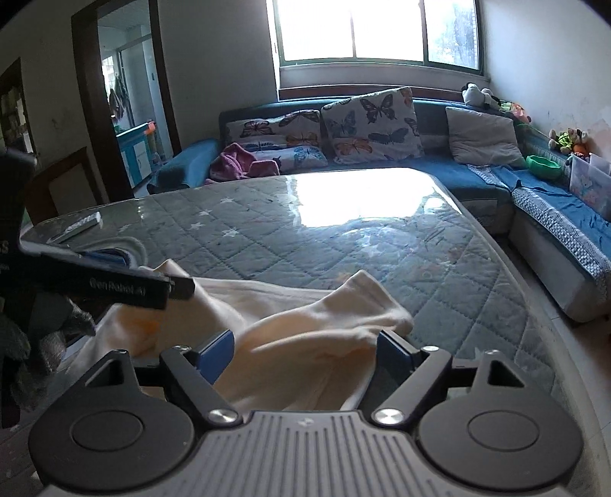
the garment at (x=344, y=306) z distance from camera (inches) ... 10
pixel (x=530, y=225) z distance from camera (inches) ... 44
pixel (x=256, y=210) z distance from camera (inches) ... 17
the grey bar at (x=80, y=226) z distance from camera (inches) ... 19
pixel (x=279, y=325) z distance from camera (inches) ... 9
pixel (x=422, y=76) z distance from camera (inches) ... 80
